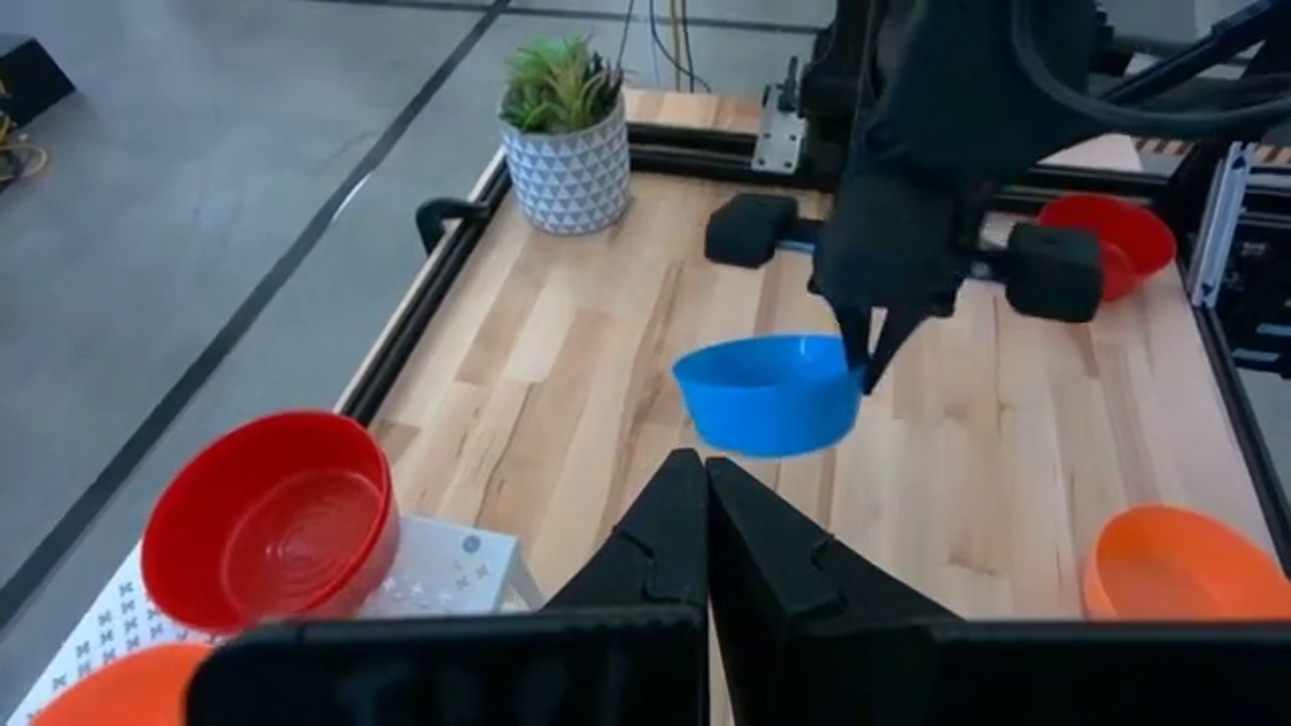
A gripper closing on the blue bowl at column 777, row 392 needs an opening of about 99 millimeters.
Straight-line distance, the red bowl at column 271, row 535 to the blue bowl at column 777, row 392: 294 millimeters.
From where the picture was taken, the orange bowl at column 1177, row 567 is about 466 millimeters away.
